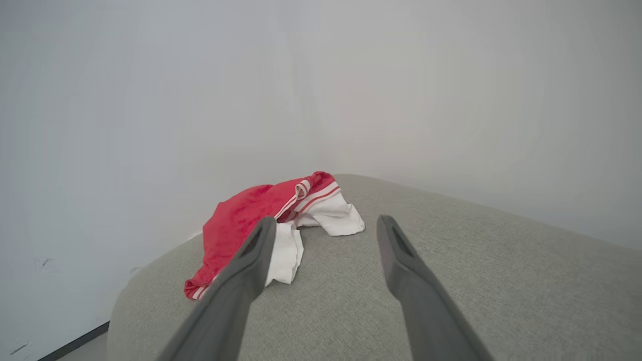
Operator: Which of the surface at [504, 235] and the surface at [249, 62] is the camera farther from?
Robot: That's the surface at [249, 62].
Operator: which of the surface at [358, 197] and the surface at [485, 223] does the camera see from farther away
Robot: The surface at [358, 197] is more distant.
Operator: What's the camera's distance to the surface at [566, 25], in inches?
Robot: It's about 12.2 in away.
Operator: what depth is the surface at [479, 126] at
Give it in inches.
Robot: Around 17.5 in.
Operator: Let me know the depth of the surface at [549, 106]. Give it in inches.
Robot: Close to 14.1 in.
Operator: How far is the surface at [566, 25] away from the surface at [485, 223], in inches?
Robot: Looks like 11.4 in.
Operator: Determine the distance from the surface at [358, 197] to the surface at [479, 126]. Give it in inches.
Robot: approx 10.1 in
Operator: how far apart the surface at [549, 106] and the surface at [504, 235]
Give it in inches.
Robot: They're about 8.6 in apart.
